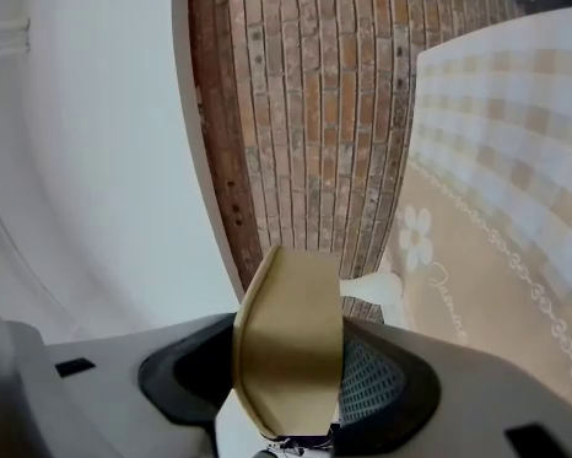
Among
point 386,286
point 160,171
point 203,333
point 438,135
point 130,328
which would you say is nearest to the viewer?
point 203,333

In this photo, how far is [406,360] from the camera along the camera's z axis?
48 mm

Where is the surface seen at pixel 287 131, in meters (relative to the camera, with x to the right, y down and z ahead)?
(0.006, -0.352, 0.626)

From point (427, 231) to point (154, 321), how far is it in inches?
88.69

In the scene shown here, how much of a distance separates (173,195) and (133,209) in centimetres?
30.6

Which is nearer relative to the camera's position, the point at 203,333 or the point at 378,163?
the point at 203,333

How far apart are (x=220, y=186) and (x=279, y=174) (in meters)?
0.28

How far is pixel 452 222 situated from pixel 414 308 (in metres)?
0.25

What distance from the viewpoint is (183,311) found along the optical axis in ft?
4.09

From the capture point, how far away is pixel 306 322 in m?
0.08

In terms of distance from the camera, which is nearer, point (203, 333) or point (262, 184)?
point (203, 333)

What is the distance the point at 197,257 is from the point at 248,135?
61.5 centimetres

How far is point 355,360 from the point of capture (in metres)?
0.07

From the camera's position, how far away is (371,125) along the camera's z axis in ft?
1.84

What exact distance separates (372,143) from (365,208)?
26.5 cm

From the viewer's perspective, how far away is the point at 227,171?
29.39 inches

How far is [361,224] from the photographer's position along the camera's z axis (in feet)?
2.57

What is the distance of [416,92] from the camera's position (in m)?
0.35

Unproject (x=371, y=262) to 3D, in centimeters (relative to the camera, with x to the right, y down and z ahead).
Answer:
(43.5, 17.1, 89.3)

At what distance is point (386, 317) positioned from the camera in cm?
59.7

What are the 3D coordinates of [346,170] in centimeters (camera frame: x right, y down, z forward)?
(23.1, -22.3, 66.6)

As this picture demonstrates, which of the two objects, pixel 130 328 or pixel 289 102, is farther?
pixel 130 328

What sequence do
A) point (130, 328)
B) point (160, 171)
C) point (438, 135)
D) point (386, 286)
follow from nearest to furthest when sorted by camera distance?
1. point (438, 135)
2. point (386, 286)
3. point (160, 171)
4. point (130, 328)
